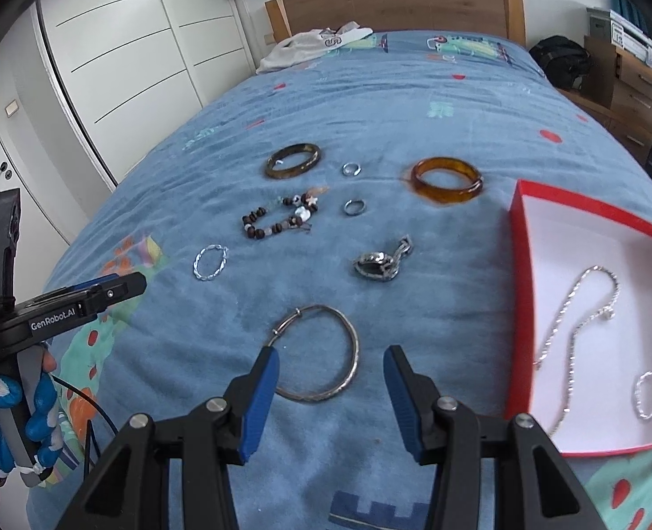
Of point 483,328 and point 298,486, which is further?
point 483,328

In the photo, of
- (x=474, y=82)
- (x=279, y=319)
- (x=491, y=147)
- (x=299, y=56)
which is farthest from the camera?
(x=299, y=56)

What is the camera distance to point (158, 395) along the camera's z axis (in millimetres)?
177

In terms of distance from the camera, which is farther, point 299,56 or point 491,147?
point 299,56

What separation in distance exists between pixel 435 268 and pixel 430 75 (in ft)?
2.180

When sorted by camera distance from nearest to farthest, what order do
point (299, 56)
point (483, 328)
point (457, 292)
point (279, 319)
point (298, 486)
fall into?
point (298, 486)
point (483, 328)
point (457, 292)
point (279, 319)
point (299, 56)

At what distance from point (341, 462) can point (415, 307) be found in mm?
110

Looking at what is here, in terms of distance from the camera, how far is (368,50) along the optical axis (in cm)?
94.9

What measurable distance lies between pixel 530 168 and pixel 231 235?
0.355 meters

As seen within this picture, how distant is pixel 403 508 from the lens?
100 millimetres

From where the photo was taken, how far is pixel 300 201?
0.901ft

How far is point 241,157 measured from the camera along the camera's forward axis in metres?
0.387

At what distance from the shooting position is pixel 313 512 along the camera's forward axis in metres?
0.110

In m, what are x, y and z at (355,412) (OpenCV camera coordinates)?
(0.017, 0.086, 0.143)

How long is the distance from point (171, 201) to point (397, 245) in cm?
34.2

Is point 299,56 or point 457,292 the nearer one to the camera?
point 457,292

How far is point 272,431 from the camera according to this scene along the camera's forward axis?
5.78 inches

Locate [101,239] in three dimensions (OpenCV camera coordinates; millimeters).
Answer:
(-436, -57, 394)

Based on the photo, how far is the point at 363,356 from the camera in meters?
0.164

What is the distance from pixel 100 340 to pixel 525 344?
16.28 inches

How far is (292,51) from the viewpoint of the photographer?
1.080 meters

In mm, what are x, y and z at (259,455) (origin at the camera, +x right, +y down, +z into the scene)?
(-43, 118, 137)

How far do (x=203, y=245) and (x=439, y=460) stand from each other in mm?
285
